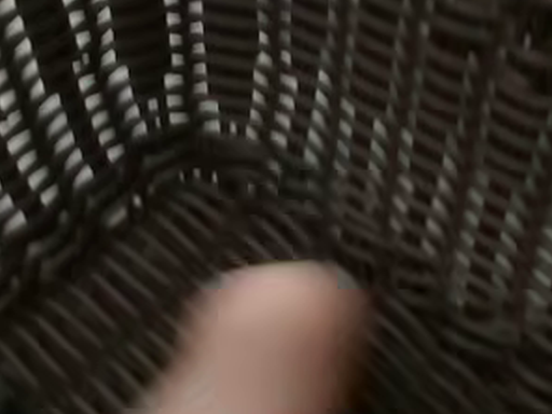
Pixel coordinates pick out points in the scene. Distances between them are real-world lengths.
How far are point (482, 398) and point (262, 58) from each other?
Approximately 105 millimeters.
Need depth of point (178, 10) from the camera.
Approximately 301 millimeters.
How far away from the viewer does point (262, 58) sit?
Approximately 300 millimeters.
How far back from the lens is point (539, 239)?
Approximately 269 millimeters.
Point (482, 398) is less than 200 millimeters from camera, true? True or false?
False.
